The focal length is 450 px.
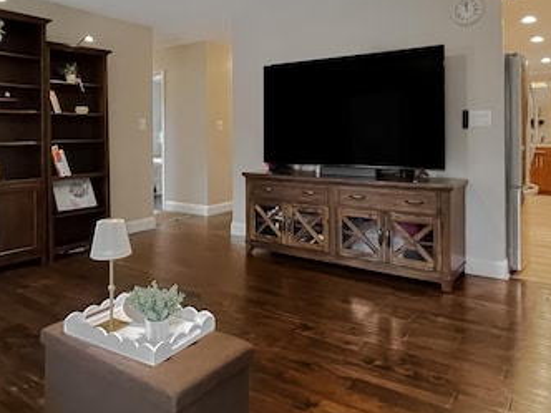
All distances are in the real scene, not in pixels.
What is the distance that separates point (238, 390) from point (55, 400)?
28.3 inches

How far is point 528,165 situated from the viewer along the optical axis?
163 inches

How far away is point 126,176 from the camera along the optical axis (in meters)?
5.19

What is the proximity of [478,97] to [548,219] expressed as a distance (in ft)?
10.7

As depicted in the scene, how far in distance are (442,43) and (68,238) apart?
4.03 metres

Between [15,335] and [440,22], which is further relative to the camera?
[440,22]

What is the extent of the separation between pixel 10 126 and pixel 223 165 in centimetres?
302

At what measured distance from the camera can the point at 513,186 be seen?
12.0 feet

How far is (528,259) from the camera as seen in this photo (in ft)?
13.8

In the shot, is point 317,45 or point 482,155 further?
point 317,45

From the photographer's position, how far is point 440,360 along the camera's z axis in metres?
2.40

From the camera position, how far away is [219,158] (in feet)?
21.5

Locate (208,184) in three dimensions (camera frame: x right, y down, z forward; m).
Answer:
(-0.97, -0.35, 6.44)

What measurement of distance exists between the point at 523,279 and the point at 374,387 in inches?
84.5

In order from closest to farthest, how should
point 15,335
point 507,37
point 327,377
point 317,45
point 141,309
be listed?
point 141,309 → point 327,377 → point 15,335 → point 317,45 → point 507,37

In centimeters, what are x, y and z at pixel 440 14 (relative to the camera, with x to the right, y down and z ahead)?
(141, -166, 363)

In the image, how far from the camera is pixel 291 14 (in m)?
4.41

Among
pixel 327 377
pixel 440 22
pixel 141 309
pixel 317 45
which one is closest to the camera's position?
pixel 141 309

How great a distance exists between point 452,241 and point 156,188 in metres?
5.70

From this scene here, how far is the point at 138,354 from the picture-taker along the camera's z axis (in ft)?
5.00

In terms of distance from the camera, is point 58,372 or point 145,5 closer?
point 58,372

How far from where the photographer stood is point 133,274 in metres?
3.83

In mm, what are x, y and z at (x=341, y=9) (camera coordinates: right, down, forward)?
(638, -1937, 4131)
